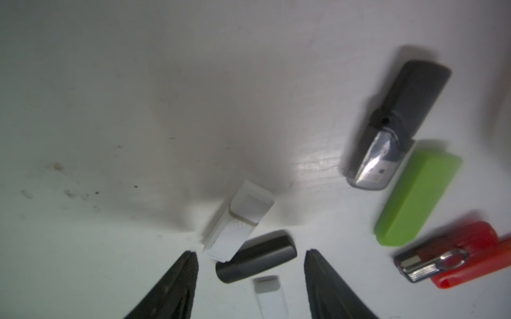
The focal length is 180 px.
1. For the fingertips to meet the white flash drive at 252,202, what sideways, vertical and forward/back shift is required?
Head 0 centimetres left, 2 centimetres up and 2 centimetres forward.
